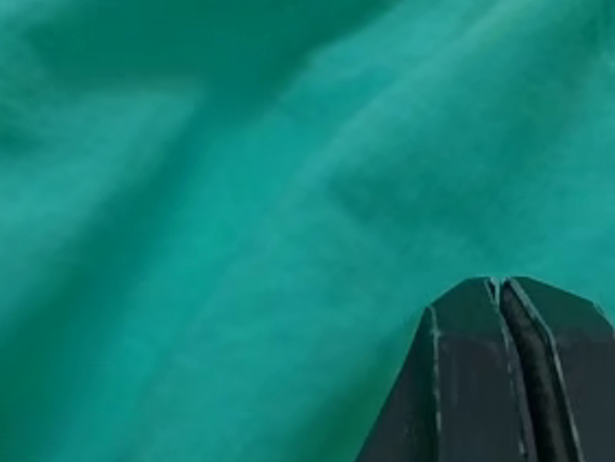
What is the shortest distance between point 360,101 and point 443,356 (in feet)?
0.20

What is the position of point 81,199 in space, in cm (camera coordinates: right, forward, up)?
(-2.6, 10.2, 0.4)

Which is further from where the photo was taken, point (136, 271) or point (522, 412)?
point (136, 271)

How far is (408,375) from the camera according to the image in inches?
2.81

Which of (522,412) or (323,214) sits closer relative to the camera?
(522,412)

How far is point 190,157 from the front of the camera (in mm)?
114

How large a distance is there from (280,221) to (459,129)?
27mm

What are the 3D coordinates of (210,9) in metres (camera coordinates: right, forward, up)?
(-0.014, 0.128, 0.032)

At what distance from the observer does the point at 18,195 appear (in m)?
0.10

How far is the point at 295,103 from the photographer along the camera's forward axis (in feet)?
0.41

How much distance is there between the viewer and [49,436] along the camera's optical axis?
3.52 inches

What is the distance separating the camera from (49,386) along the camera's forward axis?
0.09m

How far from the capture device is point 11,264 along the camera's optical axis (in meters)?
0.09

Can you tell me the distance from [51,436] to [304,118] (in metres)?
0.06

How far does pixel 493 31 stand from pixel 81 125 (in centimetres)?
5.8

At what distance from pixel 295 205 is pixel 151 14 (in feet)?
0.13

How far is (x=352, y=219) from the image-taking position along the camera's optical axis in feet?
0.33

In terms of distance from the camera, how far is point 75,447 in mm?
89

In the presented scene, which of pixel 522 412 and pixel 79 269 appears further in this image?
pixel 79 269

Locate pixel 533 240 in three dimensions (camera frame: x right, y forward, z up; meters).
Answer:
(0.028, 0.105, -0.001)
